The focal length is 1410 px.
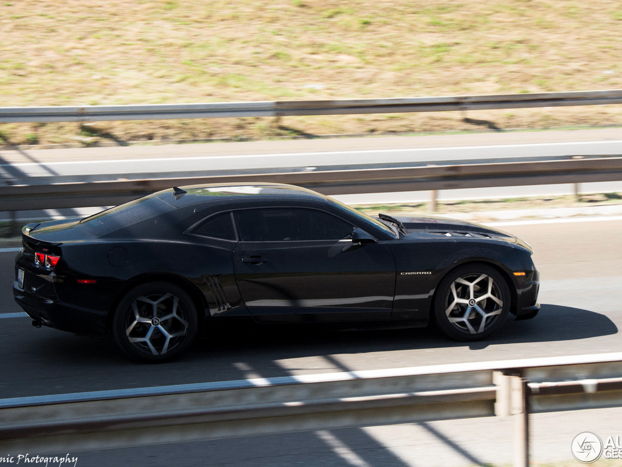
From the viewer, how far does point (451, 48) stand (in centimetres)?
4178

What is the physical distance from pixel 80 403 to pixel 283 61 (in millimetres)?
34929

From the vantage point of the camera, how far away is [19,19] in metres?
41.2

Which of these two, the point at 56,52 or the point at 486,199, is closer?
the point at 486,199

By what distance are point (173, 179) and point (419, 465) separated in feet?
35.0

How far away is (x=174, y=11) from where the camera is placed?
4372cm

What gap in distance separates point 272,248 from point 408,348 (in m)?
1.45

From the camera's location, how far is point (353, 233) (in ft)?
36.0

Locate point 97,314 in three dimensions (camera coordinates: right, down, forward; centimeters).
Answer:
(-153, 58, 1007)

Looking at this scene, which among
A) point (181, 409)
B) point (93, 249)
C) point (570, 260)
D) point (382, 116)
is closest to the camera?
point (181, 409)

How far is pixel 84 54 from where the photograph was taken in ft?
126

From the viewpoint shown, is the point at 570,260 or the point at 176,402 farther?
the point at 570,260

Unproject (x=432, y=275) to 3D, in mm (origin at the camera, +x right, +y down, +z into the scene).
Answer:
(952, 330, 11022)

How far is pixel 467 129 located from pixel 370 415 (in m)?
29.3

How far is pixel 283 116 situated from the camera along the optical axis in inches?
1246

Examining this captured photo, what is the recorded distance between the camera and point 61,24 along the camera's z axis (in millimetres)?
41045

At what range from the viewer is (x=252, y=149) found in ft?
98.1

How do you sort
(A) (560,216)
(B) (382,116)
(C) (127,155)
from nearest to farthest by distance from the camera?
1. (A) (560,216)
2. (C) (127,155)
3. (B) (382,116)

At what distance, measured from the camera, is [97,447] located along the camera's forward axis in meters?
4.79

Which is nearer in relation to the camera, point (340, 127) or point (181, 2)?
point (340, 127)

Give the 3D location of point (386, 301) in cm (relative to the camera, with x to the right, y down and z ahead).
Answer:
(59, 53, 1093)

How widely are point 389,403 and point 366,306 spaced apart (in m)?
5.82

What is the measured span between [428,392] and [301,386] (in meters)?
0.47
